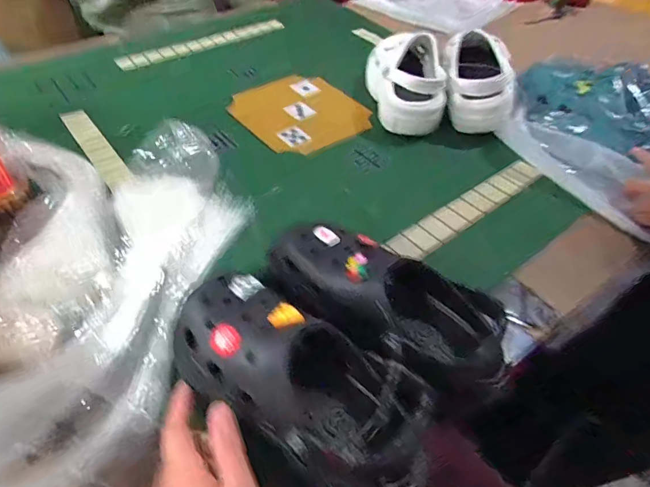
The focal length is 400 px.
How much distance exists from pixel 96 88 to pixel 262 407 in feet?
2.197

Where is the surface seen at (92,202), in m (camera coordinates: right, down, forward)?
(-0.291, -0.051, 0.475)

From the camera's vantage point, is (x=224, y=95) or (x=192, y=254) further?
(x=224, y=95)

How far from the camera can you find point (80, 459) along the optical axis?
30.8 cm

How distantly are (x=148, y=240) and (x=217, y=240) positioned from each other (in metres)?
0.080

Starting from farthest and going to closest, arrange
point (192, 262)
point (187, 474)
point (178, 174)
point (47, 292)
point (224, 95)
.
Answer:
point (224, 95), point (178, 174), point (192, 262), point (47, 292), point (187, 474)

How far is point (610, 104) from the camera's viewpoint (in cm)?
62.3

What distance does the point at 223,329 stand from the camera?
0.323 metres

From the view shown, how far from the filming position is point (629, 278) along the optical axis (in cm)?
64.2

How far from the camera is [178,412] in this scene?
11.95 inches

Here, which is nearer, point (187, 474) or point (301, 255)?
point (187, 474)

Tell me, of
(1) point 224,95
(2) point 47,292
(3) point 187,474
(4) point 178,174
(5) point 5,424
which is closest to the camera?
(3) point 187,474

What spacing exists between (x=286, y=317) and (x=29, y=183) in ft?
1.356

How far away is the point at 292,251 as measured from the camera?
40.8cm

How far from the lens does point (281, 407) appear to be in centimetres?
29.2

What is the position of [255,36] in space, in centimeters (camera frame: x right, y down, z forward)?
(-16.0, -46.5, 88.9)

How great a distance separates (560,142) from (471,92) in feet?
0.506

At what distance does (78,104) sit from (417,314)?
656 millimetres

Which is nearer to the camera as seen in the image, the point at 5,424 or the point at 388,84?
the point at 5,424

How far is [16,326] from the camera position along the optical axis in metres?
0.349

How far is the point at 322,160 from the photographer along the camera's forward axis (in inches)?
24.31

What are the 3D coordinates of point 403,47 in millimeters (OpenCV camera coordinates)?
(127, -328, 683)

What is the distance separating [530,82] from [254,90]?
0.481 m
